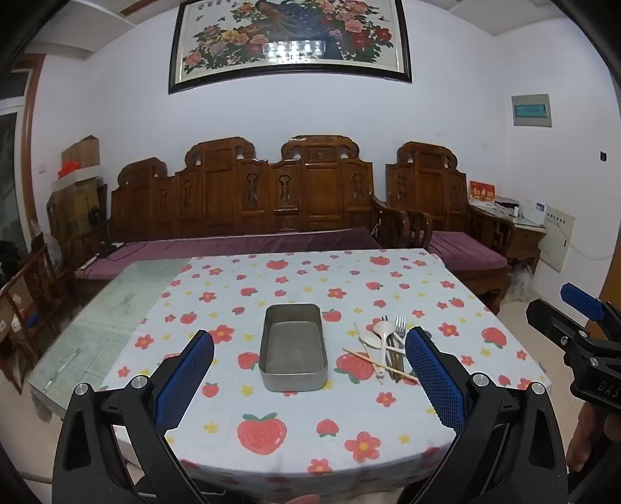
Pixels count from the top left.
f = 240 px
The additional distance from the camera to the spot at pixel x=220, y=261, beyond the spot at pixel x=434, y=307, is 0.301m.
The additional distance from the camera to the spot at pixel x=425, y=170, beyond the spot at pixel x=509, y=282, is 0.370m.
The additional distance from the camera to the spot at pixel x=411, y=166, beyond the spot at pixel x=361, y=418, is 1.169m.
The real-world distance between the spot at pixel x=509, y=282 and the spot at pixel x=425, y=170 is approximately 0.985m.
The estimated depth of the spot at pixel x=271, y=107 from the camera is 1.361m.
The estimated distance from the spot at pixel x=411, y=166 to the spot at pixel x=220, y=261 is 1.415m.
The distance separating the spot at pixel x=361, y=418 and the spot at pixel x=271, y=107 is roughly 1.715m.
